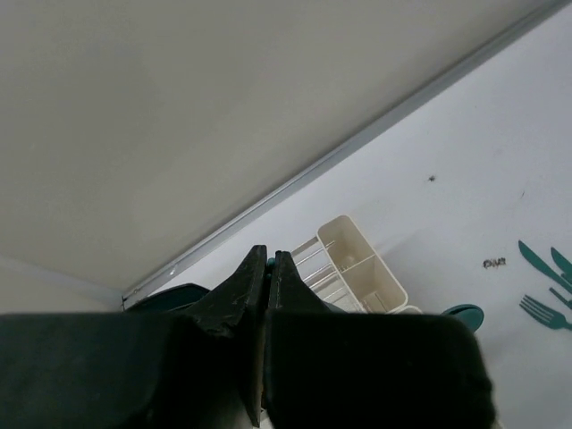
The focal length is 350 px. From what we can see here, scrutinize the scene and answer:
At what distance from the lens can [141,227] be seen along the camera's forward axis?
2.190ft

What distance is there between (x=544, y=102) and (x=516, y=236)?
250mm

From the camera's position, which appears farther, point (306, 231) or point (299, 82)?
point (306, 231)

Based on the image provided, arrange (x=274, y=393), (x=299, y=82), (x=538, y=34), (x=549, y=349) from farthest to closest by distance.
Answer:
(x=538, y=34)
(x=299, y=82)
(x=549, y=349)
(x=274, y=393)

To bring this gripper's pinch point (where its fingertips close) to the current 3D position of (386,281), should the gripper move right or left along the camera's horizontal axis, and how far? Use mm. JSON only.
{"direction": "right", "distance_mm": 113}

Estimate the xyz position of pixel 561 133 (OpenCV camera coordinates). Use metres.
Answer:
(0.420, -0.128, 0.528)

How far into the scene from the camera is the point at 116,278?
0.739 m

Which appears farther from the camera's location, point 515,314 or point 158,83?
point 158,83

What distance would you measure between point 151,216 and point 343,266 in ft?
1.317

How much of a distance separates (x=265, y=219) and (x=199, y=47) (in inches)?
12.91

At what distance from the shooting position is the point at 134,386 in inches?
1.18

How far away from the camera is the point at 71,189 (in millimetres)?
553

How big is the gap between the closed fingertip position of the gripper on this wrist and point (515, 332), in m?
0.424

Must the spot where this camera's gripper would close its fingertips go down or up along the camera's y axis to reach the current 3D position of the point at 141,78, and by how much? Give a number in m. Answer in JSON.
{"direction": "up", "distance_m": 0.208}

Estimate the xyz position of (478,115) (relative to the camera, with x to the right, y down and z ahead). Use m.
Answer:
(0.335, -0.177, 0.605)

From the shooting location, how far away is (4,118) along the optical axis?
0.446 meters

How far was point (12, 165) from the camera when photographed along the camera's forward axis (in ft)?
1.613

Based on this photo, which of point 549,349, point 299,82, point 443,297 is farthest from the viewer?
point 299,82

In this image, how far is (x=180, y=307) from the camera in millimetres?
386

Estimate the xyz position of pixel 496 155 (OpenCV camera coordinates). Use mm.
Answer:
(336, -98, 555)

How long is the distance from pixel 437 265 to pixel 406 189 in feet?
0.474

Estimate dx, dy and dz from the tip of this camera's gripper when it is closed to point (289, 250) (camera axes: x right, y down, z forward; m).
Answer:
(0.012, 0.043, 0.482)

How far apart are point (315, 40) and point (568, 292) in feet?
1.608

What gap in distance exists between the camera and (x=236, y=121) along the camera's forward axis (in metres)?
0.589

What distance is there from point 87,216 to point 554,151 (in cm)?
75.6

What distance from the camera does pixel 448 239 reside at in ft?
1.714

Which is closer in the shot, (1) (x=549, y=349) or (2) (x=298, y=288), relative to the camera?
(2) (x=298, y=288)
